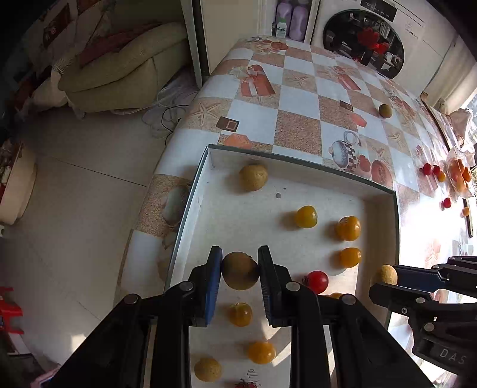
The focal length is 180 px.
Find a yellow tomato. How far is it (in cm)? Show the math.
Position in the image: (305, 217)
Edges: (305, 205), (305, 228)
Size in pixels = 228 - 205 = 23 px
Actual size ~ 2.0 cm
Distance = focal length * actual size / size in pixels = 180 * 2.0 / 23 = 15.7 cm
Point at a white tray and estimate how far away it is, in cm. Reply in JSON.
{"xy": [224, 216], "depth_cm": 17.5}
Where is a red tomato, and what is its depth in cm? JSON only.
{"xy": [317, 279], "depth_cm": 13.7}
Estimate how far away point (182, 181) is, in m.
0.186
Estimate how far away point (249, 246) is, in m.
0.165
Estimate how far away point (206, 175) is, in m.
0.176
